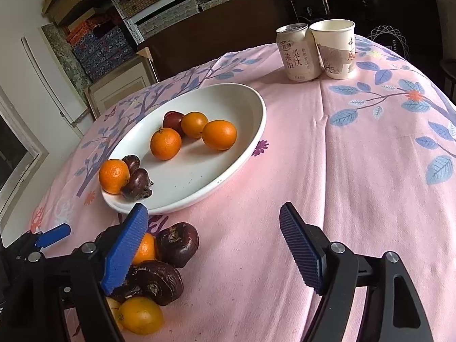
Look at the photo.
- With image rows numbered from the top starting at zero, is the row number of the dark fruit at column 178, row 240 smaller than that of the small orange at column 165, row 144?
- No.
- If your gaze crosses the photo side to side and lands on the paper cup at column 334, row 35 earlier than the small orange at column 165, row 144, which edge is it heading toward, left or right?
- Left.
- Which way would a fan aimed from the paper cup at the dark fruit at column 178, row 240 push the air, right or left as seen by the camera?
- Left.
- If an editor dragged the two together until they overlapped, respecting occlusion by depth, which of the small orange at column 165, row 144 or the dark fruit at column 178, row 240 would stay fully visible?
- The dark fruit.
